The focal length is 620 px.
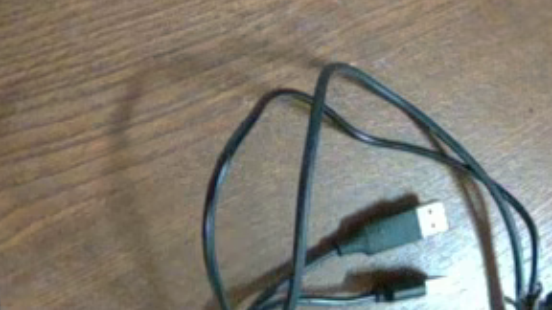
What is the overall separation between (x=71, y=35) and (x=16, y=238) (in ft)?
0.244

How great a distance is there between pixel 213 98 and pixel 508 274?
0.159 metres

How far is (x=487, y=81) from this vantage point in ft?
0.953

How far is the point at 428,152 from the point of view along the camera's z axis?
0.275 metres

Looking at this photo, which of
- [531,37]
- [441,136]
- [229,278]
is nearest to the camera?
[229,278]

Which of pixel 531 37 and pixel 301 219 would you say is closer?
pixel 301 219

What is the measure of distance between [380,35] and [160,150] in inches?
4.29

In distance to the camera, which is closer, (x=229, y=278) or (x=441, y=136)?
(x=229, y=278)

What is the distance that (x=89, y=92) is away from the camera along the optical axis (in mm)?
227

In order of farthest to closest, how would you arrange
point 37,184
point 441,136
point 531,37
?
point 531,37, point 441,136, point 37,184

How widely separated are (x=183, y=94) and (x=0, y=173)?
0.230ft

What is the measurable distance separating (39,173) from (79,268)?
3.7 cm

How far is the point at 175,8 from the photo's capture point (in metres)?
0.240

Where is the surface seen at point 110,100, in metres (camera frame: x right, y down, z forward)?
(-0.061, -0.020, 0.230)

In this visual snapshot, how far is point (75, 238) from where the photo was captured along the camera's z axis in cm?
22.4

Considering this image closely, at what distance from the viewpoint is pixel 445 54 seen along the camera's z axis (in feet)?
0.928

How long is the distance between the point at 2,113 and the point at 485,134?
8.10 inches

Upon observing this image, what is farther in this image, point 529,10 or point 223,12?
point 529,10

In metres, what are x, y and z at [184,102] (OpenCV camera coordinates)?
(-0.035, -0.021, 0.239)

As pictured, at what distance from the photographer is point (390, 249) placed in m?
0.262

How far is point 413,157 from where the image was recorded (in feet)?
0.899

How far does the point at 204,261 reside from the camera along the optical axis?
0.240m

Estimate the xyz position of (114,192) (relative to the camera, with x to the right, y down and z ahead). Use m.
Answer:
(-0.059, 0.013, 0.229)
